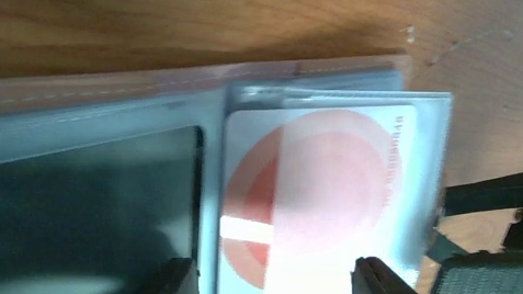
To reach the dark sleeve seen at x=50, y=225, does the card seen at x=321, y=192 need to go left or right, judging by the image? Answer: left
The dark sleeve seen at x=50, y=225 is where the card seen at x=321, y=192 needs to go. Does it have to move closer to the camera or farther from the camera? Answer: closer
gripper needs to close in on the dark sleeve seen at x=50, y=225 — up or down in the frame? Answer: up
